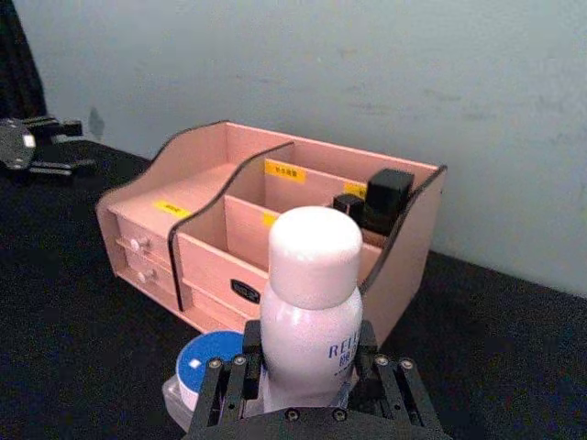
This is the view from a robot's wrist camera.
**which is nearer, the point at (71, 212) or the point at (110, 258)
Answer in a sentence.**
Of the point at (71, 212) and the point at (110, 258), the one in front from the camera's view is the point at (110, 258).

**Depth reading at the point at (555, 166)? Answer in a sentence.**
Measured from the camera, the point at (555, 166) is 35.7 cm away.

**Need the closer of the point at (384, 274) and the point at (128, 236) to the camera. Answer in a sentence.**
Looking at the point at (384, 274) and the point at (128, 236), what sits nearer the lens is the point at (384, 274).

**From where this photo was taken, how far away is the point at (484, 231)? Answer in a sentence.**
The scene depth at the point at (484, 231) is 42.0 cm.

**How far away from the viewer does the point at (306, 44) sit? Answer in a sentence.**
From the viewpoint of this photo, the point at (306, 44) is 45.6 cm away.

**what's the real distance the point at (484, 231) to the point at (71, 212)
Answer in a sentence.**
The distance of the point at (484, 231) from the point at (71, 212) is about 56.2 cm.

